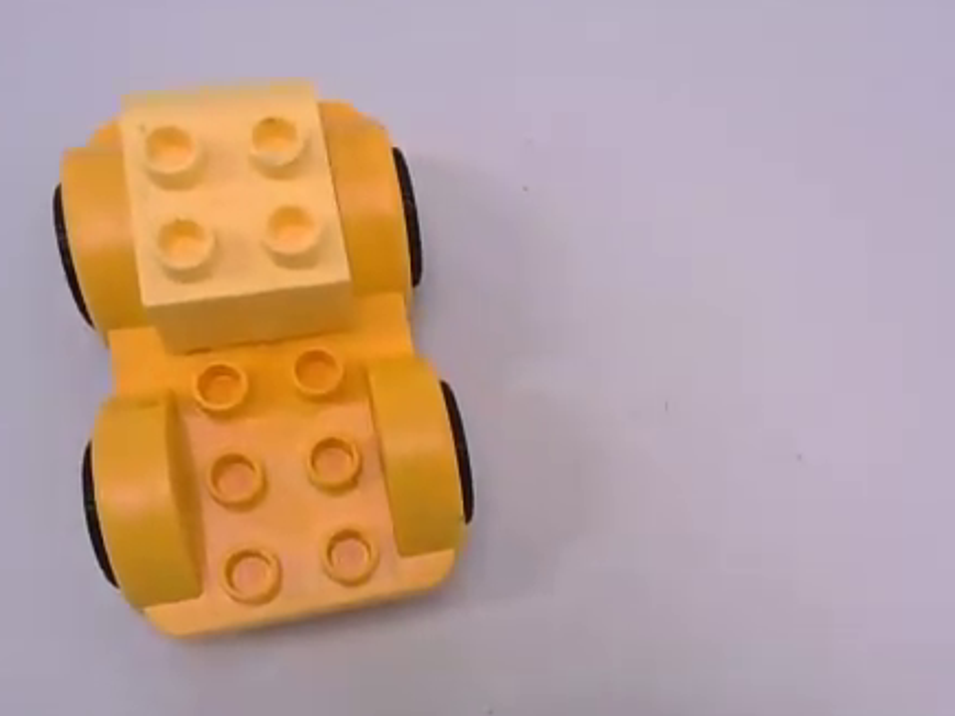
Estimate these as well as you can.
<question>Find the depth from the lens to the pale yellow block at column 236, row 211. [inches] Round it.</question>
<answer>Around 5 inches</answer>
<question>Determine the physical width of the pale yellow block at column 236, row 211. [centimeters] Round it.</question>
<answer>Around 3 centimeters</answer>
